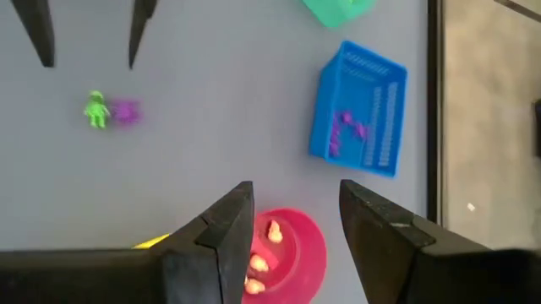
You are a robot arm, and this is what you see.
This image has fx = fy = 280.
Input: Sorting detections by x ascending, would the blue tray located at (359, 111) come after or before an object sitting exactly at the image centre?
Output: after
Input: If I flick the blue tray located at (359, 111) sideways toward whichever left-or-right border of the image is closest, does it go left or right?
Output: right
